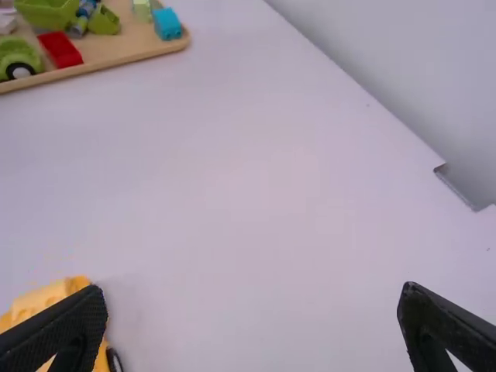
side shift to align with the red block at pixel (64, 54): Left 23 cm
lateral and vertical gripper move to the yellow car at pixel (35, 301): Left 14 cm, down 8 cm
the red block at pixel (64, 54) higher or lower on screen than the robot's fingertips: Higher
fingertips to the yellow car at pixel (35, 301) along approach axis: 7 cm
